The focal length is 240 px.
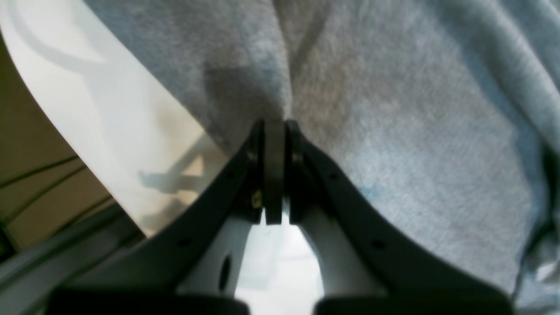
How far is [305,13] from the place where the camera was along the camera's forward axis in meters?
0.135

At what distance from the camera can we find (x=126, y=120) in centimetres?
18.5

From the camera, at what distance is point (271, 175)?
0.305 feet

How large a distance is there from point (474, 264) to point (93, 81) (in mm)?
311

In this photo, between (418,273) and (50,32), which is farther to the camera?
(50,32)

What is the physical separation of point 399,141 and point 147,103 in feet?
0.588

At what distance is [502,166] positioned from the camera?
15.1 cm

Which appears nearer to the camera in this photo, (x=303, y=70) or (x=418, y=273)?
(x=418, y=273)

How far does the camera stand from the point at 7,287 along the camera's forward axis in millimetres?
184

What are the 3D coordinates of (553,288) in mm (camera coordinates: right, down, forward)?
(205, 98, 174)

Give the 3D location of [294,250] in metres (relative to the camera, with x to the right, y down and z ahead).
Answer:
(0.011, 0.078, 0.202)

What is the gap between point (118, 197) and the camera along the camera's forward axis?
208mm

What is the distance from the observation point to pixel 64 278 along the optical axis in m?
0.218

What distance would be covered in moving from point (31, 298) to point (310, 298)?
0.767ft

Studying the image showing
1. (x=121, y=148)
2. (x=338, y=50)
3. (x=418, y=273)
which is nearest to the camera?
(x=418, y=273)

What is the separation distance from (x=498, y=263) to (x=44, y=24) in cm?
36.9

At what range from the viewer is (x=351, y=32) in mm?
135

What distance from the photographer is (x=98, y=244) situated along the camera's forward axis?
0.252 metres

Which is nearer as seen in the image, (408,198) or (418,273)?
(418,273)

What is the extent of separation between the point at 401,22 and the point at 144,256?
0.523ft

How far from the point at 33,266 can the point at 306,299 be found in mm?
240

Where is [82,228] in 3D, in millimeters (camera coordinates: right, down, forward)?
(-208, 74, 249)

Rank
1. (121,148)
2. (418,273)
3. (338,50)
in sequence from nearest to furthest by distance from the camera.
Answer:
(418,273)
(338,50)
(121,148)
